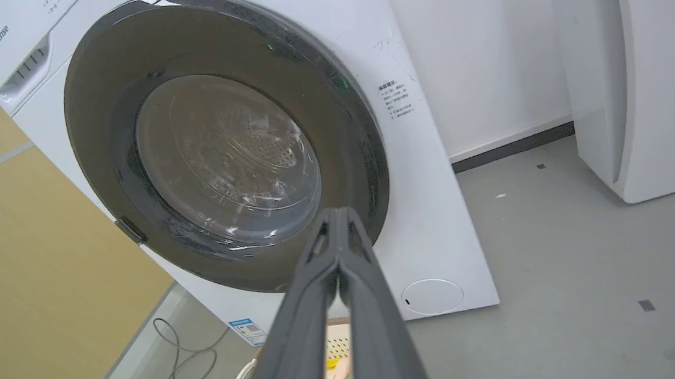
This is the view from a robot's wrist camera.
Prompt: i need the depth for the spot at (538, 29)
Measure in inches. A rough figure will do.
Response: 29 inches

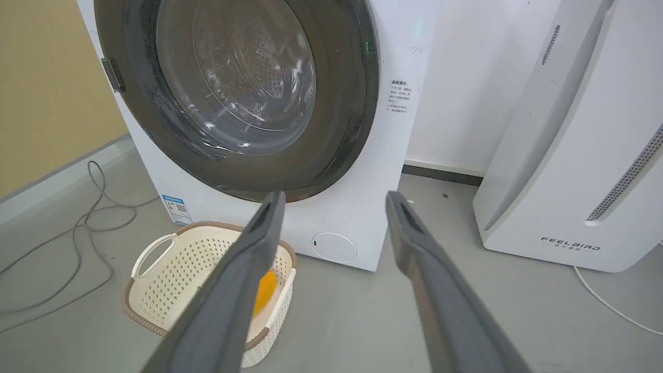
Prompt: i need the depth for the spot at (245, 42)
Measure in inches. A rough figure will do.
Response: 17 inches

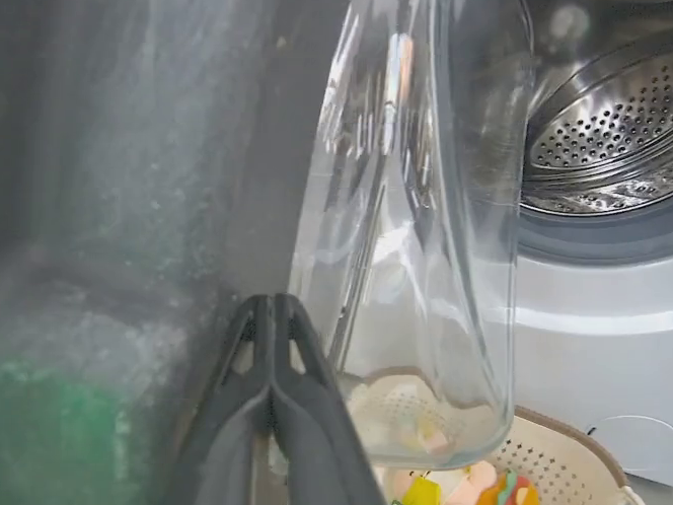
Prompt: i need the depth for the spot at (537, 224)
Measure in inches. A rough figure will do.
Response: 22 inches

